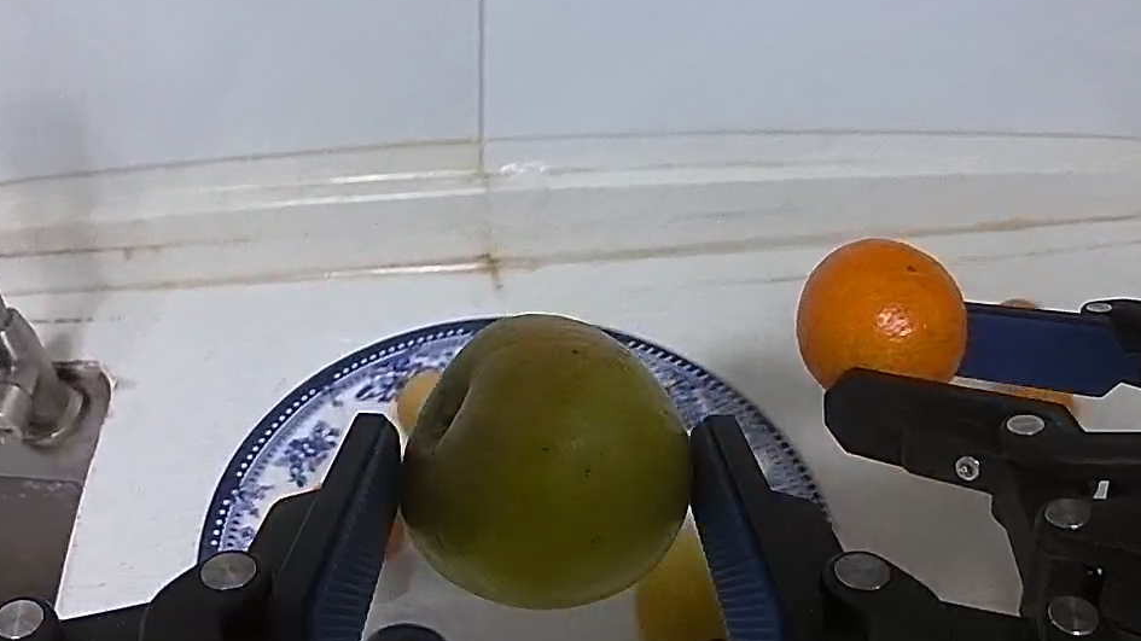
For the green pear, the width is 4.4 centimeters.
Measured from the camera, the closer of the yellow fruit at [682, 628] and the tap at [31, 400] is the yellow fruit.
The small orange fruit at [877, 307] has a depth from the camera of 14.3 centimeters.
Going straight from the yellow fruit at [682, 628] to the green pear at [548, 465] covers 12.3 centimeters.
